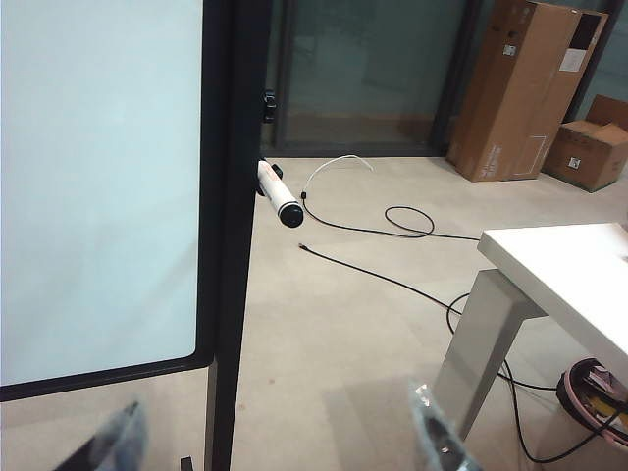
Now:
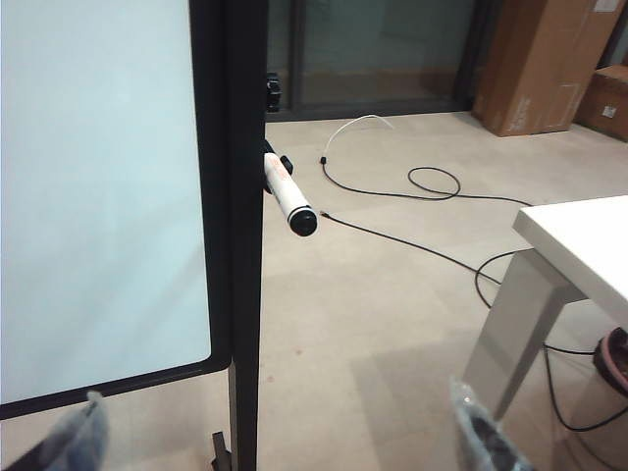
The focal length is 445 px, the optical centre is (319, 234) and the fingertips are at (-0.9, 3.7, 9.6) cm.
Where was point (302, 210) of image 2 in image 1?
[291, 204]
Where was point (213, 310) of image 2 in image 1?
[201, 306]
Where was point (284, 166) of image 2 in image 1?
[275, 172]
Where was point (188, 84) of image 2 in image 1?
[196, 85]
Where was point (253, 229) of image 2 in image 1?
[244, 229]
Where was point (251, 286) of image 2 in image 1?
[238, 286]
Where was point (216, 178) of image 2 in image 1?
[214, 178]
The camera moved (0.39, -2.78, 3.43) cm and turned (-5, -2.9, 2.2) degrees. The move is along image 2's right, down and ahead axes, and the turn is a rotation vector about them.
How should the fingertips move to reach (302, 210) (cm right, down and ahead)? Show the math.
Same point in image 1: (291, 204)
Lens distortion: small
With the camera's turn undone = (291, 204) rotated by (5, 2.9, -2.2) degrees = (312, 165)
Parallax in y = 165 - 210 = -45 px
Pixels from centre = 165 - 234 = -69 px
Depth = (focal length * move down - pixels from centre * move ahead) / parallax = (445 * (-2.78) - (-69) * 3.43) / (-45) = (-1237.1 - (-236.67)) / (-45) = -1000.43 / (-45) = 22.2 cm
Right of the camera = (x - centre x) * depth / focal length = (302 - 319) * 22.2 / 445 = -0.8 cm
Down from the camera = (y - centre y) * depth / focal length = (210 - 234) * 22.2 / 445 = -1.2 cm
From the fingertips = (right, down, depth) - fingertips = (-0.8, -1.2, 22.2) - (-0.9, 3.7, 9.6) = (0.1, -4.9, 12.6) cm
Between the fingers? no
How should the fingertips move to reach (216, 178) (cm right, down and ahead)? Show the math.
Same point in image 1: (214, 178)
Lens distortion: small
With the camera's turn undone = (214, 178) rotated by (5, 2.9, -2.2) degrees = (233, 143)
Parallax in y = 143 - 178 = -35 px
Pixels from centre = 143 - 234 = -91 px
Depth = (focal length * move down - pixels from centre * move ahead) / parallax = (445 * (-2.78) - (-91) * 3.43) / (-35) = (-1237.1 - (-312.13)) / (-35) = -924.97 / (-35) = 26.4 cm
Right of the camera = (x - centre x) * depth / focal length = (216 - 319) * 26.4 / 445 = -6.1 cm
Down from the camera = (y - centre y) * depth / focal length = (178 - 234) * 26.4 / 445 = -3.3 cm
From the fingertips = (right, down, depth) - fingertips = (-6.1, -3.3, 26.4) - (-0.9, 3.7, 9.6) = (-5.2, -7.0, 16.8) cm
Between the fingers? no
